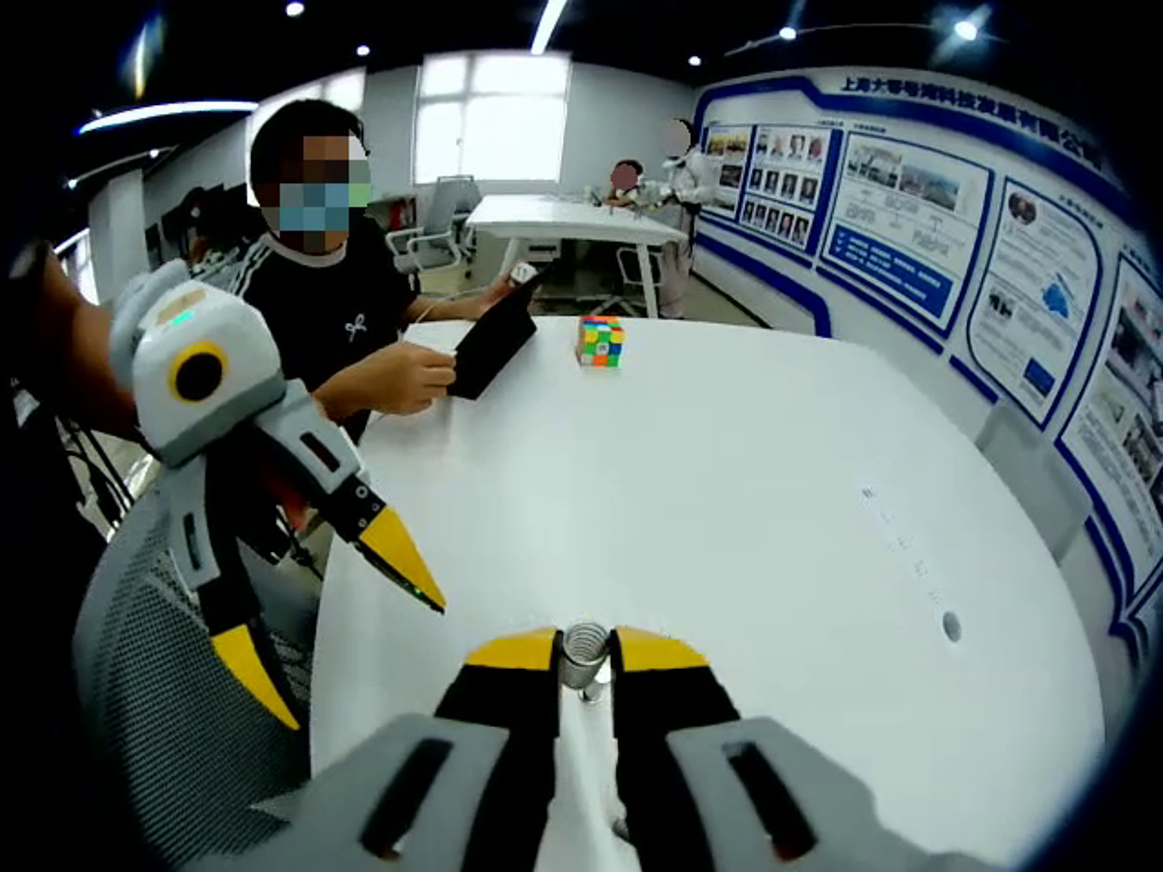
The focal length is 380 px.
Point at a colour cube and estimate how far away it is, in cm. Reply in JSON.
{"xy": [600, 331], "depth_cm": 50.2}
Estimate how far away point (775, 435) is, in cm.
45.7
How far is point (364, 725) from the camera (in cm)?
16.8
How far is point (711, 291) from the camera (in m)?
3.635
